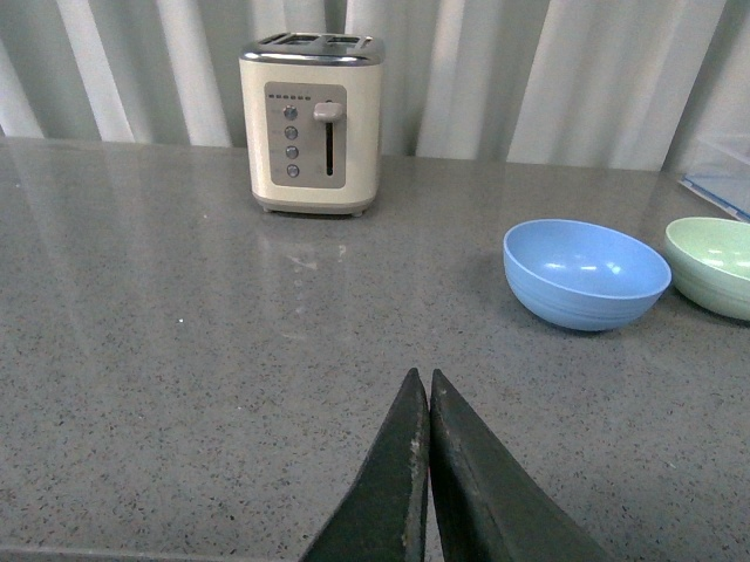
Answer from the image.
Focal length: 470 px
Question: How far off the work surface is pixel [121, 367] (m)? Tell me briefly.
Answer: Its height is 0.000 m.

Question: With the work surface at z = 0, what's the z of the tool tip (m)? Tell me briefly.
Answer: The tips are 0.163 m up.

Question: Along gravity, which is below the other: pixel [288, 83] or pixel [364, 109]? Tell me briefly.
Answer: Pixel [364, 109] is lower.

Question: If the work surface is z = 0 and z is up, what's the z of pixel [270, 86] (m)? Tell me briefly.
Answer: It's 0.150 m up.

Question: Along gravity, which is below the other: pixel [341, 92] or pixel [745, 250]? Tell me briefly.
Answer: It's pixel [745, 250].

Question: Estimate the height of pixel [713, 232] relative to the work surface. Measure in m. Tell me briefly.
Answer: It's 0.042 m up.

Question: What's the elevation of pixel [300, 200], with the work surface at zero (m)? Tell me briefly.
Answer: Its height is 0.028 m.

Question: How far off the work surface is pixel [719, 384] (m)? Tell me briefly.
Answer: It's 0.000 m up.

